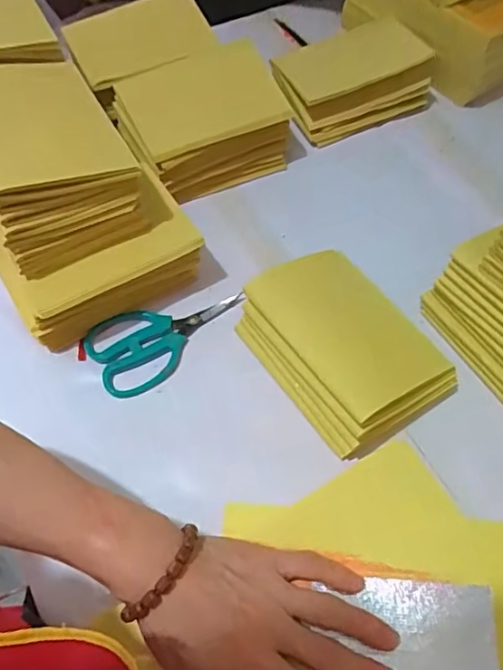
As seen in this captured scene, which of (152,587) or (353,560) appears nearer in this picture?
(152,587)

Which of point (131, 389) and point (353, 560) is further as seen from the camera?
point (131, 389)

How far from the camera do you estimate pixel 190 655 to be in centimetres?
28.0

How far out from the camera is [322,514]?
1.135 feet

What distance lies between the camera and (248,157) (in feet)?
2.00

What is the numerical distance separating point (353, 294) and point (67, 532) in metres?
0.32

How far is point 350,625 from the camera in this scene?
1.003 feet

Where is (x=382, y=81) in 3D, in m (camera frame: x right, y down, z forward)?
(0.155, -0.300, 0.649)

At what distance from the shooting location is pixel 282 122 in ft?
1.96

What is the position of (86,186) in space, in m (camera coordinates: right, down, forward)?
(-0.131, -0.118, 0.432)

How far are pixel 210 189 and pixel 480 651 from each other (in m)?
0.50

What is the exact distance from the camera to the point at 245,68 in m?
0.66

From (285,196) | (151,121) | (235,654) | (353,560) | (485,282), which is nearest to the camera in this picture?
(235,654)

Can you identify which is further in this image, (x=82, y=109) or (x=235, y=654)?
(x=82, y=109)

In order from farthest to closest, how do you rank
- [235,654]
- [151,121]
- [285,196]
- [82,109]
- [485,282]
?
[151,121] > [285,196] > [82,109] > [485,282] > [235,654]

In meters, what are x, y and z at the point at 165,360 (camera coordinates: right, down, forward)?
(-0.080, 0.024, 0.501)

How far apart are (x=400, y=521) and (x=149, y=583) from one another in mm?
160

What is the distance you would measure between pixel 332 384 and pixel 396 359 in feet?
0.21

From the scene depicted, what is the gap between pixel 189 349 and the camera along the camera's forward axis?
50.9 centimetres

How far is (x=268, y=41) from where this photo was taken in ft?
2.60

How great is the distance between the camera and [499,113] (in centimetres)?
70.1

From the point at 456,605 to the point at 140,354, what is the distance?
325 millimetres

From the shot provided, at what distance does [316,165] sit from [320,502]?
1.395 feet
